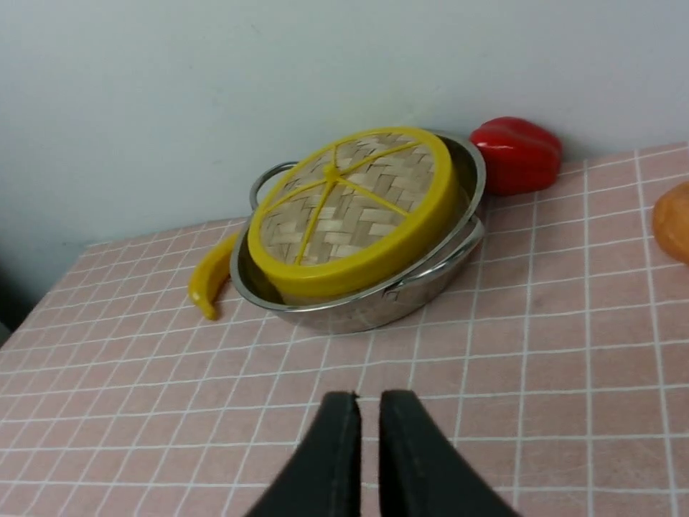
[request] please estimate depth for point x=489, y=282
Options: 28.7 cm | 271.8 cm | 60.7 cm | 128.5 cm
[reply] 60.7 cm
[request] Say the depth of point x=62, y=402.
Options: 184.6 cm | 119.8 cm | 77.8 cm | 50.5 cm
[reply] 77.8 cm
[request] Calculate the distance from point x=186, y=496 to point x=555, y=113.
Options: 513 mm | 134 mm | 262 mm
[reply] 513 mm
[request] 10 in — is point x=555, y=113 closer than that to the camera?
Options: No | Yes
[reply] No
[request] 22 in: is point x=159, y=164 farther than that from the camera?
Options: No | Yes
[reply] Yes
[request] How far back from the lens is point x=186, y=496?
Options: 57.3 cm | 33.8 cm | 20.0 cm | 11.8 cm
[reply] 57.3 cm
